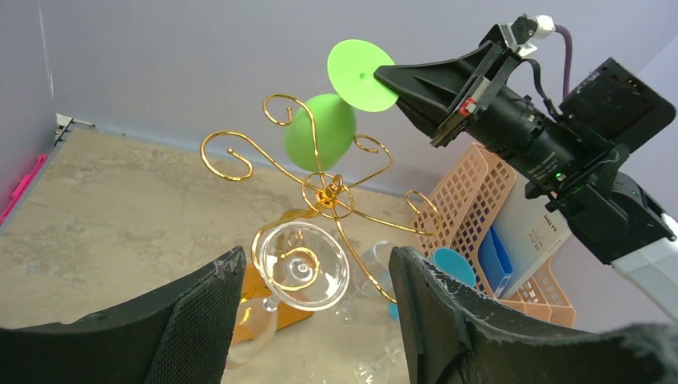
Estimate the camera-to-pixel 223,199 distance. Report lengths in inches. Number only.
28
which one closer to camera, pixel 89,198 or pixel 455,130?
pixel 455,130
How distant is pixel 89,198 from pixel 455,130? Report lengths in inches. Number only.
24
